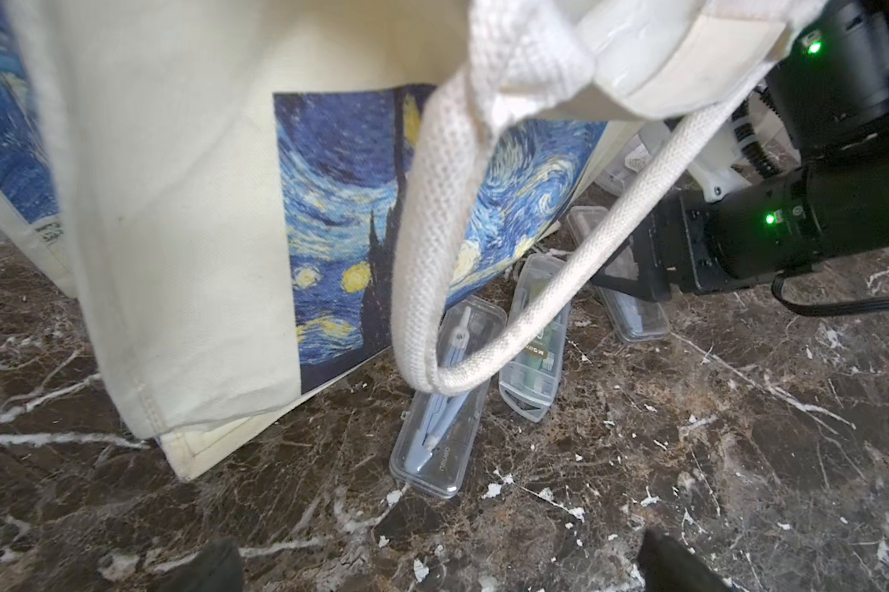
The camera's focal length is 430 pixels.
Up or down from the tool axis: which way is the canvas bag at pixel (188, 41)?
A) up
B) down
A) up
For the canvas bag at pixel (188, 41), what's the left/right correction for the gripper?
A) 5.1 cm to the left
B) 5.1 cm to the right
A) 5.1 cm to the left
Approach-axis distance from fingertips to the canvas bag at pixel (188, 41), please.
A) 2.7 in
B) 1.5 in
B) 1.5 in
